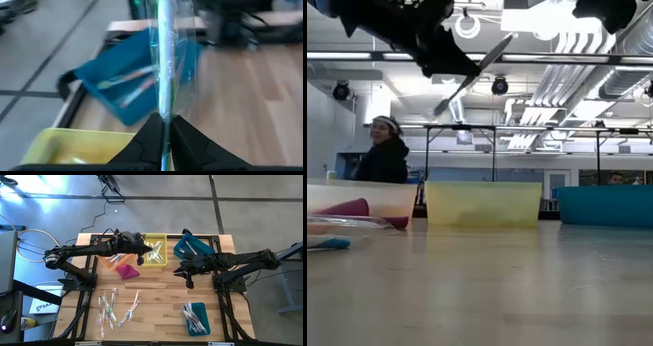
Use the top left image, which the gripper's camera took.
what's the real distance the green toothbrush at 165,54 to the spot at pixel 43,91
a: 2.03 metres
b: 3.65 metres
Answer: a
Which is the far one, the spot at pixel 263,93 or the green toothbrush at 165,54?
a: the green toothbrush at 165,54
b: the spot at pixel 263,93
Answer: b
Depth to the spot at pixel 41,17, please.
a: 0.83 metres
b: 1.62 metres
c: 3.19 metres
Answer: c
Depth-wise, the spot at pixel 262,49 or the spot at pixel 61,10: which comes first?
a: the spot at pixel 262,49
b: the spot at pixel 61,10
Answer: a
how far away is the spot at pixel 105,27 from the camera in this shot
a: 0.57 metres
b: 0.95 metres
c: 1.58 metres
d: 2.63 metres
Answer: d
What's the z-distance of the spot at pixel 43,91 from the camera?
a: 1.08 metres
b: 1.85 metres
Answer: b
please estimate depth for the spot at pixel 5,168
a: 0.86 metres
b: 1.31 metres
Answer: b
